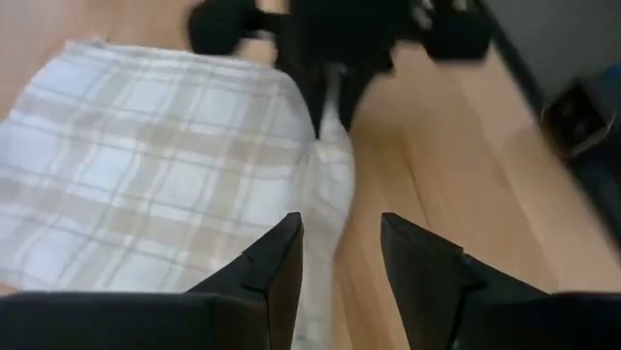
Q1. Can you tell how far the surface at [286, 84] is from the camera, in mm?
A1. 283 millimeters

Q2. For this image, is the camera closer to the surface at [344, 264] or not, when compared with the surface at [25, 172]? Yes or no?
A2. Yes

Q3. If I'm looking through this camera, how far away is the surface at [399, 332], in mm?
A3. 201 millimeters

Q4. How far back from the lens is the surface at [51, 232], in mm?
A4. 248 millimeters

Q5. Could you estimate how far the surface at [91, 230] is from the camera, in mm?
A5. 247 millimeters

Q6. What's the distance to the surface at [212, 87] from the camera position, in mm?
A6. 286 millimeters

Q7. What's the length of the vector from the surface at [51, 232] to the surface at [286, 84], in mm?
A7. 228 millimeters

